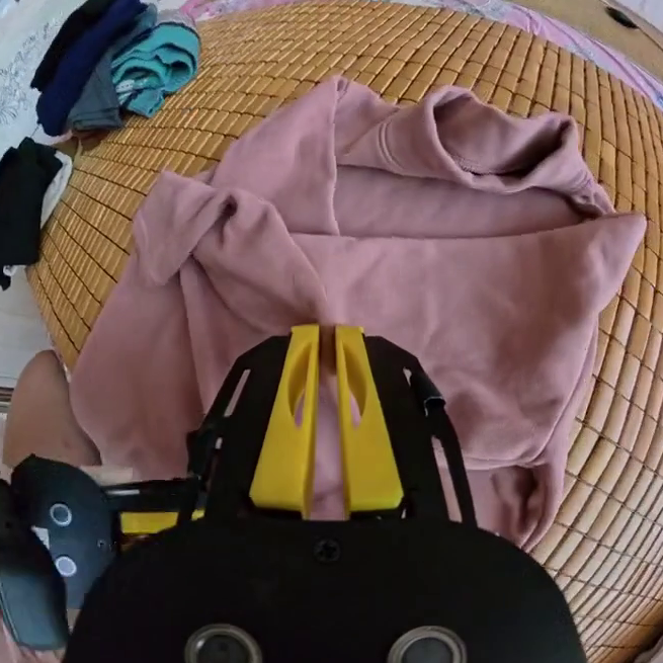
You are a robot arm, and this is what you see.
* **farther of the spot at 107,200 and the spot at 358,486:** the spot at 107,200
* **camera depth of the spot at 381,471:** 6.5 centimetres
* **the spot at 119,146 depth value:** 45.2 centimetres
* **the spot at 94,247 camera depth:** 40.1 centimetres
* **lens-to-spot at 223,138 distance:** 36.3 centimetres
* **the spot at 149,106 z-depth:** 41.4 centimetres
* **measured distance the spot at 381,471 to the spot at 149,106:** 73.8 centimetres
